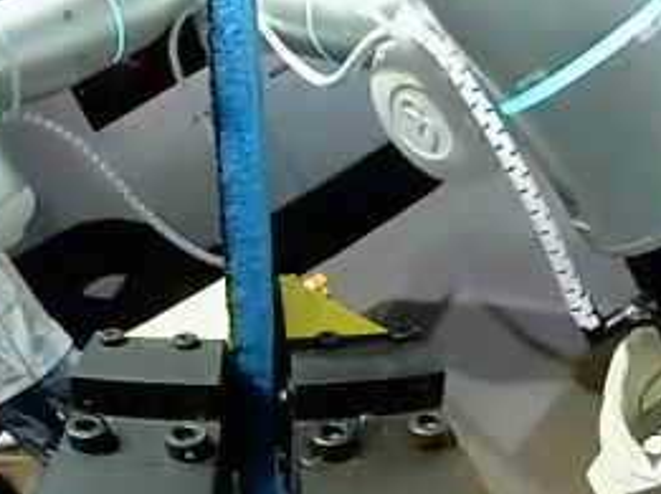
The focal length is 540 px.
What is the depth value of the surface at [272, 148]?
The camera is separated from the surface at [272, 148] by 2.66 meters.
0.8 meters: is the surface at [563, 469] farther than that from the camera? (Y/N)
N
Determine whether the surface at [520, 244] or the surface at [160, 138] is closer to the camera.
In the depth comparison of the surface at [520, 244] and the surface at [160, 138], the closer one is the surface at [520, 244].
